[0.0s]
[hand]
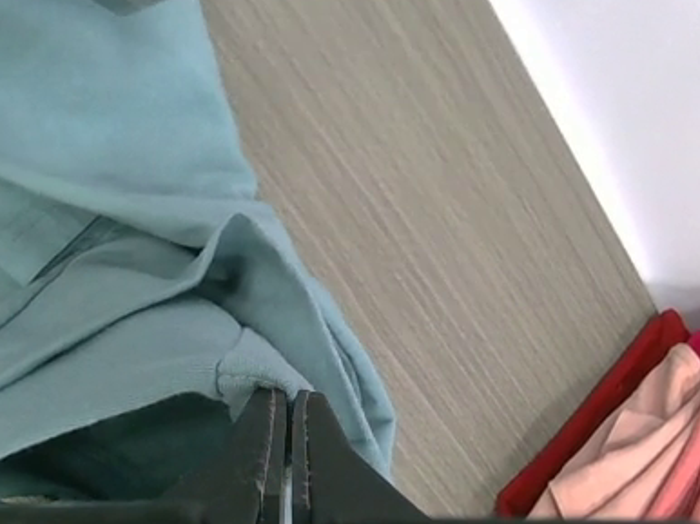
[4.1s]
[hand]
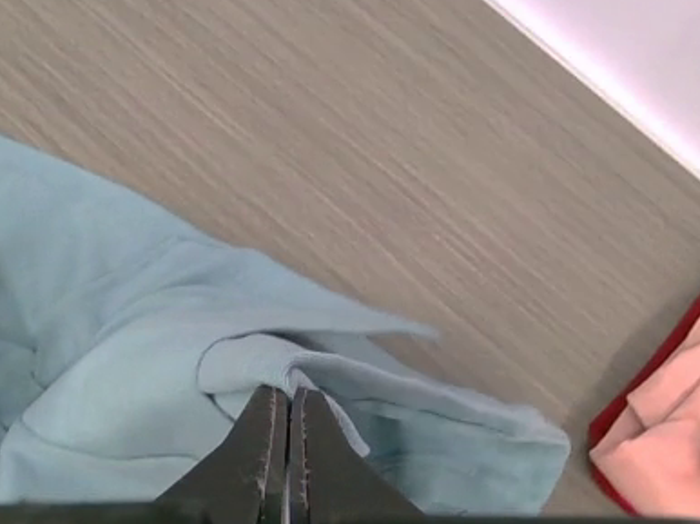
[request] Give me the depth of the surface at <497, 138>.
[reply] Roughly 50.3 cm.
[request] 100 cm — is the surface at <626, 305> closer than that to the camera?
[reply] Yes.
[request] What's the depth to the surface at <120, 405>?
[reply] Roughly 32.4 cm.
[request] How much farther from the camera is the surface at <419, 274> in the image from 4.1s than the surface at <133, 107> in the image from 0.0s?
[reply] 13.0 cm.
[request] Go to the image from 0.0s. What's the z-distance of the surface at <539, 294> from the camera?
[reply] Roughly 47.1 cm.
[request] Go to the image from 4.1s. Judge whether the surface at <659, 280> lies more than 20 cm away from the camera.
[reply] Yes.
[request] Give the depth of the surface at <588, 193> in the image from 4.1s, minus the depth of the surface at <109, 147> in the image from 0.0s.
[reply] 18.0 cm.
